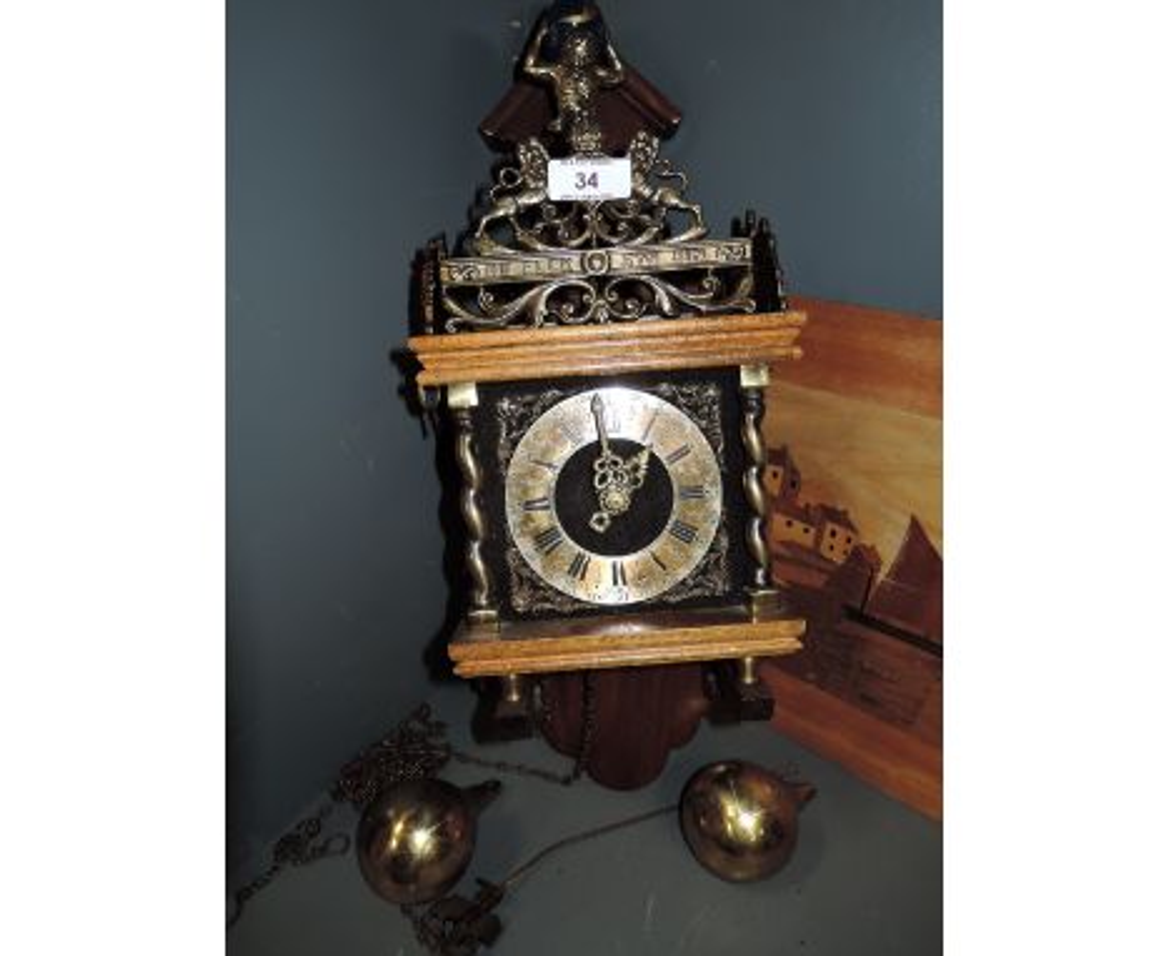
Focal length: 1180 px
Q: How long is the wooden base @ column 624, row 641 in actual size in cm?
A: 19.2 centimeters.
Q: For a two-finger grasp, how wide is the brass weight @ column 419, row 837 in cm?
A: 6.6 centimeters.
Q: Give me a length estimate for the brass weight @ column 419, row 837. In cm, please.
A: 9.4 centimeters.
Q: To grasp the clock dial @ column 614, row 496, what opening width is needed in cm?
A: 11.9 centimeters.
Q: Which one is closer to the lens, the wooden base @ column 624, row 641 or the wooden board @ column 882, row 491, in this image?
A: The wooden base.
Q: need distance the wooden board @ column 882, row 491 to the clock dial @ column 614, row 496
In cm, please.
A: 19.0 centimeters.
